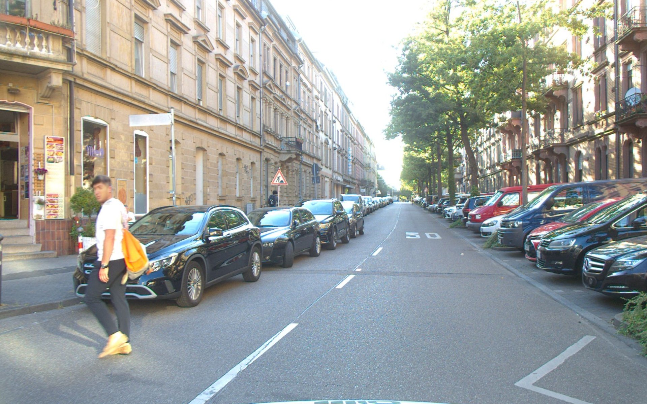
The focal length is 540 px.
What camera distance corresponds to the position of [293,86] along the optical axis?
4460 cm

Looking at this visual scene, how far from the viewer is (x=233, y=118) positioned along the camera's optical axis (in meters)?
29.2

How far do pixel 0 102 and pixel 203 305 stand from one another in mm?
8981

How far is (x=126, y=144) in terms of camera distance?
59.3ft

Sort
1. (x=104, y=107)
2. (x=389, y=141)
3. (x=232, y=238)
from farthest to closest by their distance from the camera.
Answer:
(x=389, y=141) > (x=104, y=107) > (x=232, y=238)

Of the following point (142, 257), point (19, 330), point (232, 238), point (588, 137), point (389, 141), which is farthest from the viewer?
point (389, 141)

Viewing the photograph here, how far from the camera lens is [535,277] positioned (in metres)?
11.2

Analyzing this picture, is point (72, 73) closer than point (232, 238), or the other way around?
point (232, 238)

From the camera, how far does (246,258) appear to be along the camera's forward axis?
10.4m

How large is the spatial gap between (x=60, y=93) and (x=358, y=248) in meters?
10.0

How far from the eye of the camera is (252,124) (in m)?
33.4

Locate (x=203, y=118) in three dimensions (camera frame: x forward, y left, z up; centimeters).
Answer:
(2504, 576, 353)

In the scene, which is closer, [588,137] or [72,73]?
[72,73]

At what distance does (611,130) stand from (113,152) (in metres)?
24.1

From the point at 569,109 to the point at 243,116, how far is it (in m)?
21.1

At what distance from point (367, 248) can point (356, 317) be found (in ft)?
35.5

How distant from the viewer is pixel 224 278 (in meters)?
9.56

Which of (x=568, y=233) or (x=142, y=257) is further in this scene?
(x=568, y=233)

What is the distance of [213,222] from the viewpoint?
9559 millimetres

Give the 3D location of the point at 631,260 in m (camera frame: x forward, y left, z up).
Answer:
(7.63, -4.24, -0.82)

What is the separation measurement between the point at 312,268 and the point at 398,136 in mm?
30777

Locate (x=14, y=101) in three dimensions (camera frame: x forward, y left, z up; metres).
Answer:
(13.83, 7.99, 2.35)

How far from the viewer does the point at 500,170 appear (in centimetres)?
6122
